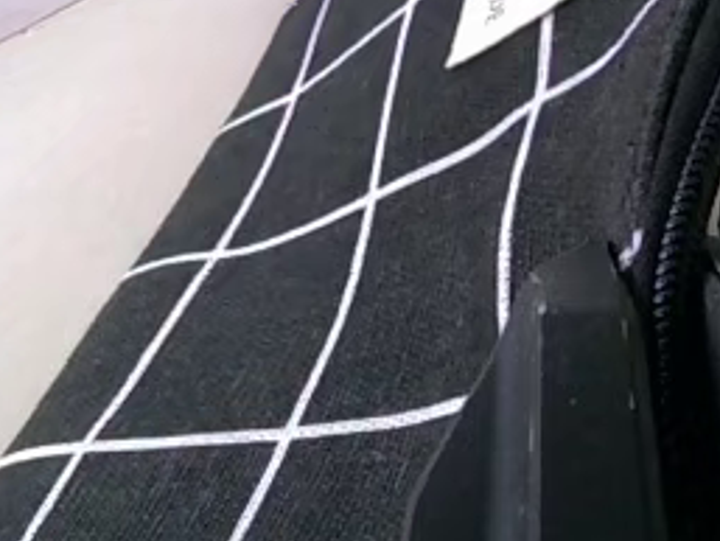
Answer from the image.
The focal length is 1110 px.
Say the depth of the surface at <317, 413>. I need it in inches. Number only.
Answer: 5.5
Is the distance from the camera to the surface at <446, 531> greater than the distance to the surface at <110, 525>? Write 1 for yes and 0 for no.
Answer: 0
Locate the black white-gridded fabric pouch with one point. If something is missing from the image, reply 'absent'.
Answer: <483, 91>
